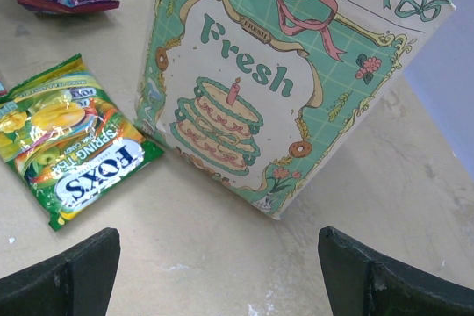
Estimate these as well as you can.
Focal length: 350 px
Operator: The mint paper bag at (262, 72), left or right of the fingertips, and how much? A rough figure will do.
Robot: About 34 millimetres right.
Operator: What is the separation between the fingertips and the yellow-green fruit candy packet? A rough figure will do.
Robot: It measures 275 millimetres.
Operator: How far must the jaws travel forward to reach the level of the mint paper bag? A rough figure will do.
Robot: About 161 millimetres along the axis.
